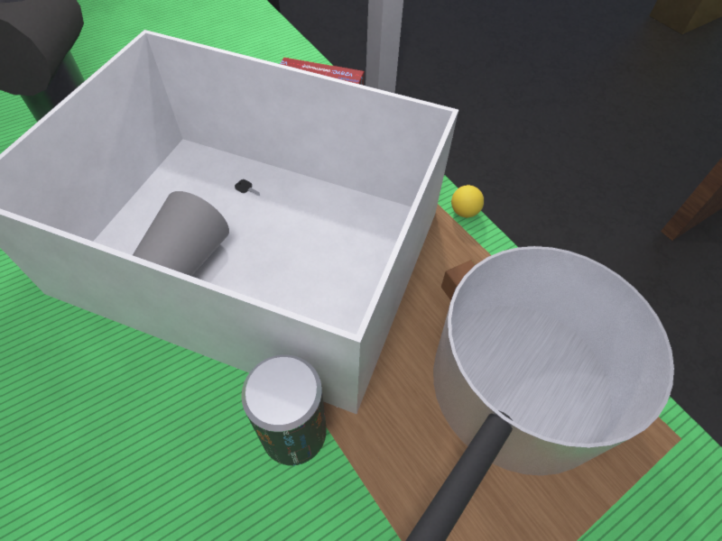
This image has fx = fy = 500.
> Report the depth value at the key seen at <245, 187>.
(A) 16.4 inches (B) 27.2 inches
(B) 27.2 inches
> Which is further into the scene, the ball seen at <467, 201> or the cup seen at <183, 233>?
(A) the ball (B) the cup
(A) the ball
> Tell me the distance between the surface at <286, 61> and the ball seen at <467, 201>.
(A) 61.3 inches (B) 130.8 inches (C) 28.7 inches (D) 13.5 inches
(D) 13.5 inches
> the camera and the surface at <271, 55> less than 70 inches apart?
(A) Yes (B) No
(A) Yes
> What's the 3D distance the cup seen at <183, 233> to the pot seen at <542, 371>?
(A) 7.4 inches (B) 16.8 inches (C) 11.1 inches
(B) 16.8 inches
